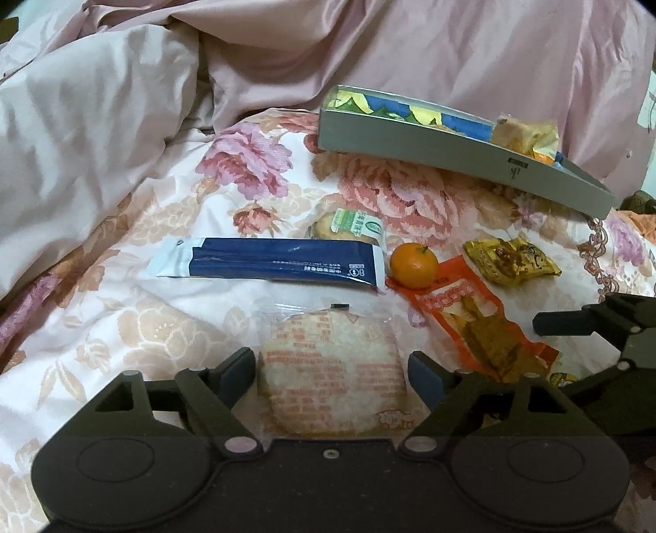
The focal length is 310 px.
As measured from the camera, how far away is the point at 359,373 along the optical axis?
0.129m

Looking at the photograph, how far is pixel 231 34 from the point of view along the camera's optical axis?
26.7 centimetres

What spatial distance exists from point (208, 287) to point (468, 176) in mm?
258

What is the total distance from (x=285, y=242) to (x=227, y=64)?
0.972 feet

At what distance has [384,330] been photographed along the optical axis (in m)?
0.146

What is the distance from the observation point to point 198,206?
257 mm

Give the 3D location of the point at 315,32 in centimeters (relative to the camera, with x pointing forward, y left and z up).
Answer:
(32.9, 2.3, 35.7)

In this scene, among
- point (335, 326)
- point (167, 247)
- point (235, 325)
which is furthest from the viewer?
point (167, 247)

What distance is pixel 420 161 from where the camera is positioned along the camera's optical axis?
0.240 m

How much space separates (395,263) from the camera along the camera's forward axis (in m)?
0.217

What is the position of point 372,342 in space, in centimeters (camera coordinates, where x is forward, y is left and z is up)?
(14.0, -1.9, -2.8)

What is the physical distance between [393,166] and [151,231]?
235mm

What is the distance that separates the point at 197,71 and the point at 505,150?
0.374 metres

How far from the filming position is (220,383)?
10.2 centimetres

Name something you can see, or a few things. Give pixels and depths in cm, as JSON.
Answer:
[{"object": "long blue packet", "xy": [279, 263], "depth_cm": 20.3}, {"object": "small green-labelled packet", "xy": [353, 226], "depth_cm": 23.6}, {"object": "bedspread", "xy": [123, 328], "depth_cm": 14.0}, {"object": "rumpled pink quilt", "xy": [103, 123], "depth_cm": 17.2}]

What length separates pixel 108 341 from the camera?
0.133m

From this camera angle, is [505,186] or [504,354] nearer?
[504,354]

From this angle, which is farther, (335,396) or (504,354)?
(504,354)
